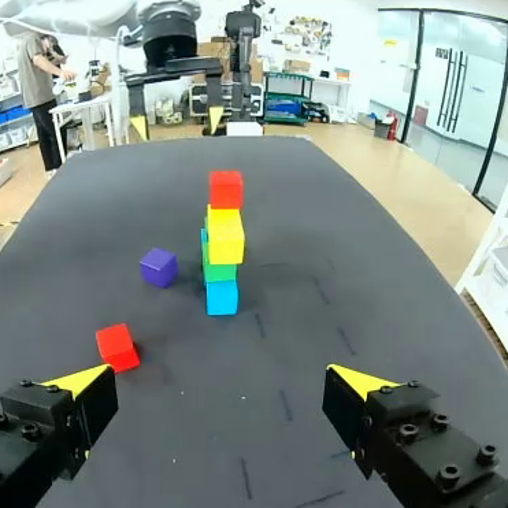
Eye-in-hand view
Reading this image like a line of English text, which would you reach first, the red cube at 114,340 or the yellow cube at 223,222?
the red cube

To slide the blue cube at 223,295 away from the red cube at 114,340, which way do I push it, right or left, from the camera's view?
right

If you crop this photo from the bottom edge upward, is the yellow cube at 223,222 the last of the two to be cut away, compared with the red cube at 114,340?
yes

